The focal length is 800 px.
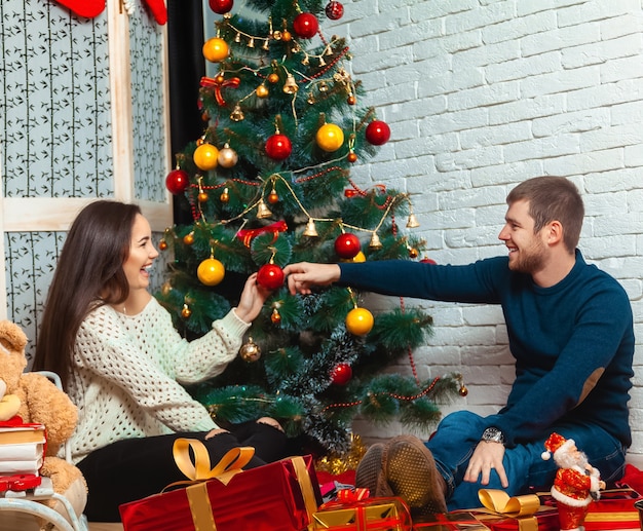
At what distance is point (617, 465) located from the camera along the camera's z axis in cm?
235

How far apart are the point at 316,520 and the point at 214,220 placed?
52.9 inches

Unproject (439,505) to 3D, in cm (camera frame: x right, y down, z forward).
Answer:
(29, 60, 199)

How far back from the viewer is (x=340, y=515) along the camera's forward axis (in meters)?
1.78

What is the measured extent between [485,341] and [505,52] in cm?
113

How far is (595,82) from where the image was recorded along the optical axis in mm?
2883

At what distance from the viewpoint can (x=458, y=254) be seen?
3.24 m

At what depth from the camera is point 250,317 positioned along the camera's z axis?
8.55 feet

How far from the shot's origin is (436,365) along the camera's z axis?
11.0 ft

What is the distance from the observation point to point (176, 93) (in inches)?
140

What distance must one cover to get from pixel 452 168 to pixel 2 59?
175 centimetres

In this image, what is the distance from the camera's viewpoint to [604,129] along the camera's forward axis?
113 inches

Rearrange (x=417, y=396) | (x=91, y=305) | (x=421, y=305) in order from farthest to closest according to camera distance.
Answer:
(x=421, y=305), (x=417, y=396), (x=91, y=305)

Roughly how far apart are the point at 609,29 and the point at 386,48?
0.93 m

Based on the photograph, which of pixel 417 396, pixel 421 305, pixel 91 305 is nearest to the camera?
pixel 91 305

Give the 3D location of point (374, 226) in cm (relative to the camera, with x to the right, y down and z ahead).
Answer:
(19, -14, 281)

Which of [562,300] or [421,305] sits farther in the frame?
[421,305]

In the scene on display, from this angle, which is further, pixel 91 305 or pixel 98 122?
pixel 98 122

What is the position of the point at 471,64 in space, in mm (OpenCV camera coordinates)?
(598, -800, 3174)

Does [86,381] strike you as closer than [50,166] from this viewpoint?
Yes

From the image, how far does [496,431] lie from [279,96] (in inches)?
53.0

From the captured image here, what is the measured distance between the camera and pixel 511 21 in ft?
10.1

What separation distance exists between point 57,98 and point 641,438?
8.15 ft
